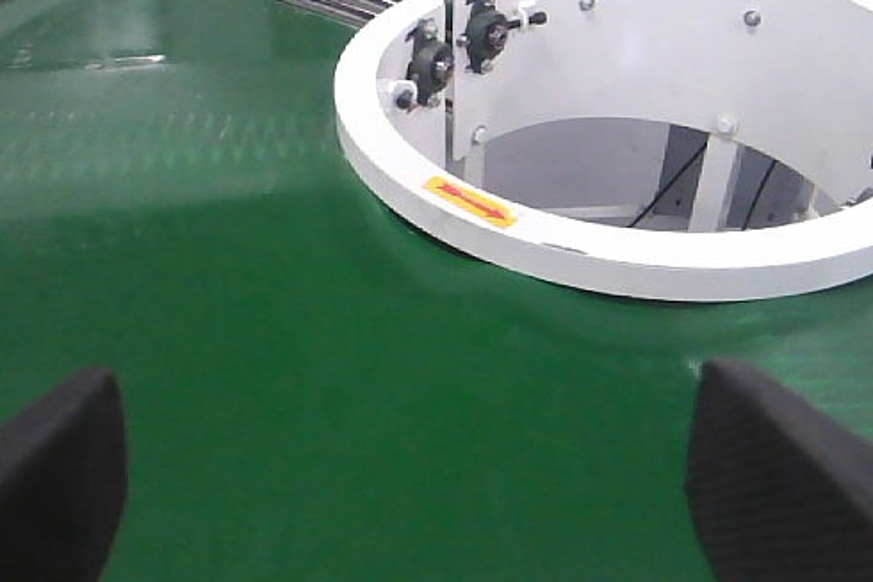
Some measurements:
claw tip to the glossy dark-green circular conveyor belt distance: 42.4 cm
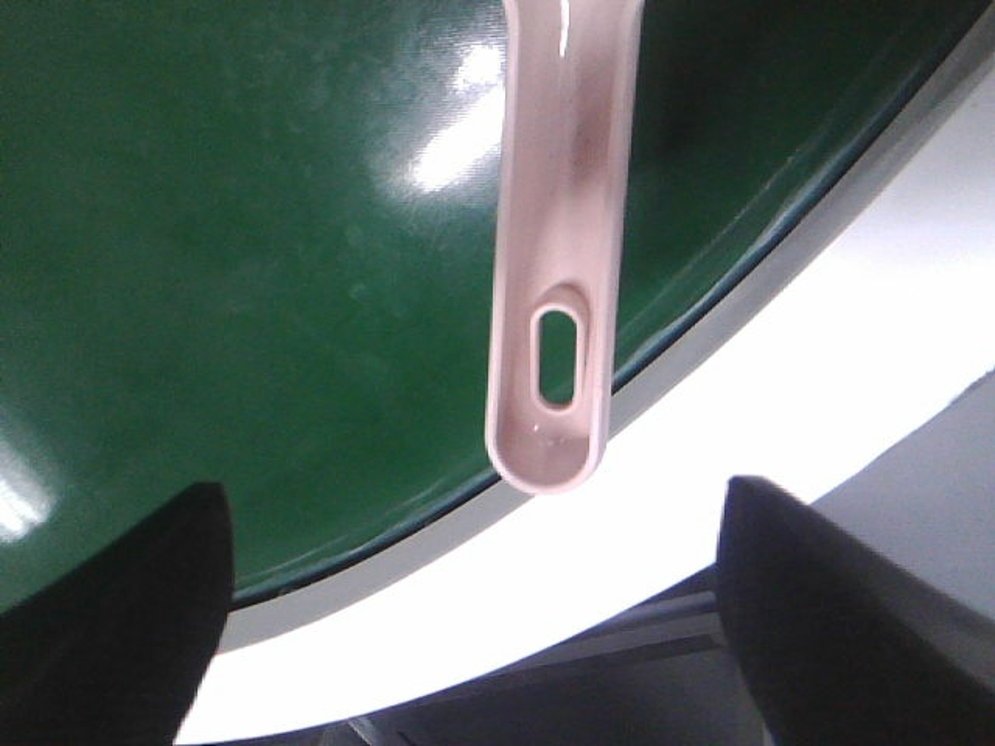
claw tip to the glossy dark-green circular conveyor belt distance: 21.2 cm
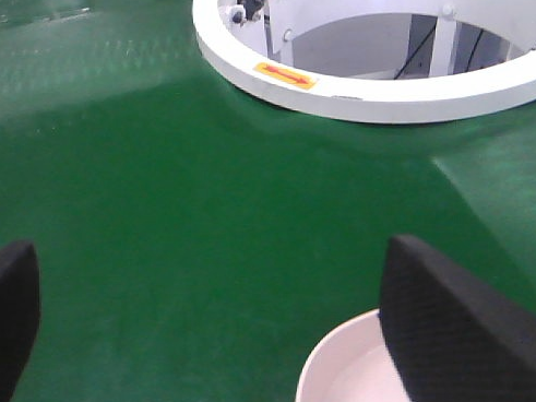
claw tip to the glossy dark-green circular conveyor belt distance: 42.1 cm
